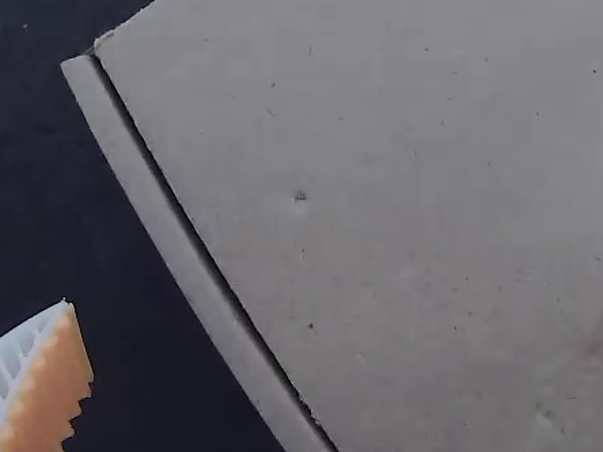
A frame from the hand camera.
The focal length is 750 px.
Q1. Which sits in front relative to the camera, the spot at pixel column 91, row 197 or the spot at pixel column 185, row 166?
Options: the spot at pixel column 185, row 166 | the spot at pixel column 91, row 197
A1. the spot at pixel column 185, row 166

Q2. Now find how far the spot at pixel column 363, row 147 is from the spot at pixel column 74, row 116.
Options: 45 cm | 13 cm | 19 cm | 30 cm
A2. 13 cm

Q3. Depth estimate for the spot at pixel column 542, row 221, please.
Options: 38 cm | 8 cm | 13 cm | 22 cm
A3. 13 cm

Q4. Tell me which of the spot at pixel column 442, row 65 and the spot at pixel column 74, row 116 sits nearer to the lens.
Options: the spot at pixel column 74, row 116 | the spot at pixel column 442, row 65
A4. the spot at pixel column 442, row 65

